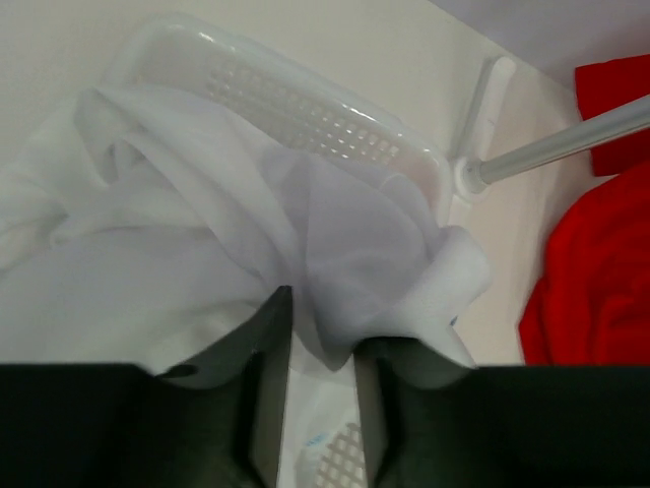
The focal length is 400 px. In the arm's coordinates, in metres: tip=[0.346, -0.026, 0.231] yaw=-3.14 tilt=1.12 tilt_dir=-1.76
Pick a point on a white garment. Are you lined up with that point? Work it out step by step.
White garment: pixel (154, 212)
Going straight down, the gripper lands at: (321, 299)
Error right in the image ~ -0.063 m
Error up in the image ~ 0.041 m
Image right, in the arm's axes = (cos(yaw), sin(yaw)) = (cos(-3.14), sin(-3.14)) = (-1.000, -0.002)
Image up, in the arm's axes = (-sin(yaw), cos(yaw)) = (0.002, -1.000)
Move = error right * image right + error up * image up = -0.063 * (-1.000, -0.002) + 0.041 * (0.002, -1.000) = (0.063, -0.041) m
New position = tip + move = (0.346, -0.026) + (0.063, -0.041) = (0.409, -0.067) m
Distance to move = sqrt(0.063**2 + (-0.041)**2) = 0.075 m
Lined up (within 0.02 m)? 0.075 >= 0.02, so no
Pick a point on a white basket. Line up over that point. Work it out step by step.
White basket: pixel (310, 114)
Going straight down, the gripper lands at: (321, 299)
Error right in the image ~ 0.040 m (measured parallel to the ground, though from here the point appears left of the landing spot)
Error up in the image ~ 0.160 m
Image right, in the arm's axes = (cos(yaw), sin(yaw)) = (cos(-3.14), sin(-3.14)) = (-1.000, -0.002)
Image up, in the arm's axes = (-sin(yaw), cos(yaw)) = (0.002, -1.000)
Move = error right * image right + error up * image up = 0.040 * (-1.000, -0.002) + 0.160 * (0.002, -1.000) = (-0.040, -0.160) m
New position = tip + move = (0.346, -0.026) + (-0.040, -0.160) = (0.306, -0.186) m
Distance to move = sqrt((-0.040)**2 + (-0.160)**2) = 0.165 m
Lined up before the move (within 0.02 m)? 0.165 >= 0.02, so no
